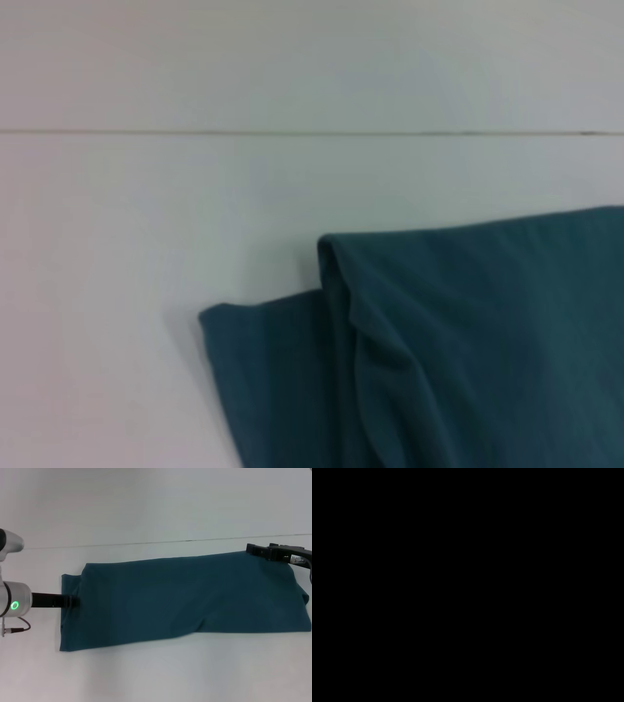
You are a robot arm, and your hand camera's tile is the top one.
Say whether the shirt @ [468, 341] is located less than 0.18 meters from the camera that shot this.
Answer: no
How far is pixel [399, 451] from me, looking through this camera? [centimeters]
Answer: approximately 23.1 centimeters
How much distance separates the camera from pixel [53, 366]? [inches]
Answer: approximately 8.6 inches
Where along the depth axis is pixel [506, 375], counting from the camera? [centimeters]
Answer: approximately 27.2 centimeters
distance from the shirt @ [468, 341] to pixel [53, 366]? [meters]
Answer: approximately 0.178 meters
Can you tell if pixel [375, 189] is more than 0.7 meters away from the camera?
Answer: no
